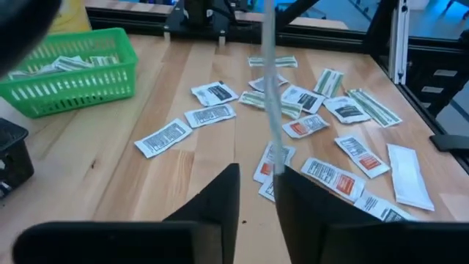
**Question:** If the gripper wants to steer clear of the strip, which way should it move laterally?
[a] left
[b] right
**Answer:** a

**Question:** Which way, left or right, should the green bin seen at x=42, y=95 be dragged across the image to reach the strip?
[a] left
[b] right
**Answer:** b

**Question:** In the image, does the strip appear up or down from the green bin seen at x=42, y=95?
[a] up
[b] down
**Answer:** b

